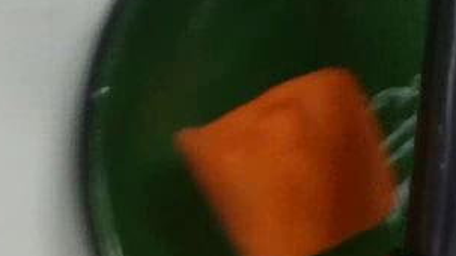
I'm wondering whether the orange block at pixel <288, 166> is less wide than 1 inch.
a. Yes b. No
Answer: b. No
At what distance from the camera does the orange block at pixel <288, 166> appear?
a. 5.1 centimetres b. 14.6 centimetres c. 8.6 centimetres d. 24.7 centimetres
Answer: d. 24.7 centimetres
